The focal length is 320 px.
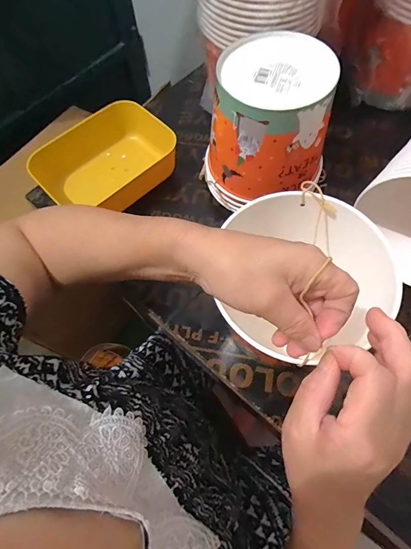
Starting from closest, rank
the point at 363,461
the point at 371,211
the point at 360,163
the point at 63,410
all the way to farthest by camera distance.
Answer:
the point at 363,461 → the point at 63,410 → the point at 371,211 → the point at 360,163

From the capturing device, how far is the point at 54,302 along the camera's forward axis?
2.409ft

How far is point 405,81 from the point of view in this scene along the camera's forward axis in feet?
1.644

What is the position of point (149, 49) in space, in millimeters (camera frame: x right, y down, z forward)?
(-228, -918, 1325)

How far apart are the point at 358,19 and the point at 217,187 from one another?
33.4 cm

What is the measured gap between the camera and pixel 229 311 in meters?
0.423

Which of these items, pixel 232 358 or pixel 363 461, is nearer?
pixel 363 461

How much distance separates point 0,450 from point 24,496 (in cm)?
3.0

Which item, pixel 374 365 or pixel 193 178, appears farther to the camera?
pixel 193 178

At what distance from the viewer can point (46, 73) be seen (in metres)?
1.119

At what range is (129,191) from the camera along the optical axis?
0.451m

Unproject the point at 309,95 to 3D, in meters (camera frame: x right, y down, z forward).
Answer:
(0.109, -0.187, 0.340)

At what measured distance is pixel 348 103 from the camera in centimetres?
56.1

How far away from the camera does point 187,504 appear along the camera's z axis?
0.280 metres

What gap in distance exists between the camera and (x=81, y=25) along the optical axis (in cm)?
111.7

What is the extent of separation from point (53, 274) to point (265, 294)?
0.681ft

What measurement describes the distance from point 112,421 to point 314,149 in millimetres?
361

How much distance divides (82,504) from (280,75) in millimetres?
430

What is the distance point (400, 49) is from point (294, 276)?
47.0 centimetres

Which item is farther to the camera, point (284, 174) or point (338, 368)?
point (284, 174)

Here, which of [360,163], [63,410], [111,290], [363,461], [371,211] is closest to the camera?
[363,461]

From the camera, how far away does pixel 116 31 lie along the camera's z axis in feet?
4.162

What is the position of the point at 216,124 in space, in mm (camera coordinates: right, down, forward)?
(13, -182, 394)
